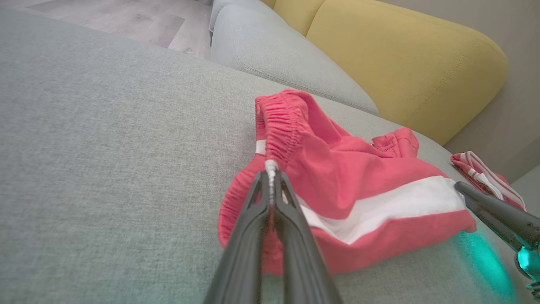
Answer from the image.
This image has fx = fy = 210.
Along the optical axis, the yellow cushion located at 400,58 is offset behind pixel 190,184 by 24 in.
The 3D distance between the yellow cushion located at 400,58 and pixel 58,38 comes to 37 in.
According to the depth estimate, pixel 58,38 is 9 in from the camera.
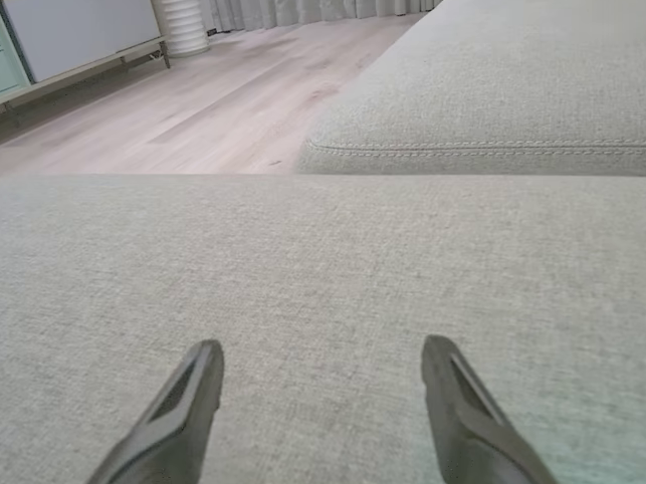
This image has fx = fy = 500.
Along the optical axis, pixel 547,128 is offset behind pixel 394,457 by 11 in.
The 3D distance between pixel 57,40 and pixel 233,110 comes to 37 in.
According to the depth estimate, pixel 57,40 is 88 in from the camera.
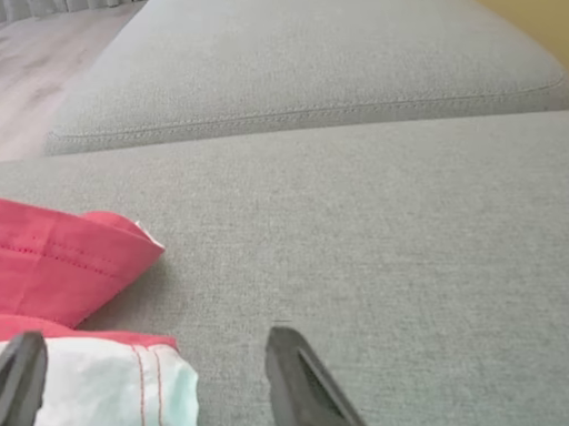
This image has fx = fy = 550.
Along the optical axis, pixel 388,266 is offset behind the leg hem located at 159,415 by 4 in.
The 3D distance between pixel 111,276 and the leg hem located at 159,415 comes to 3 in.
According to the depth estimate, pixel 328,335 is 8 in from the camera.
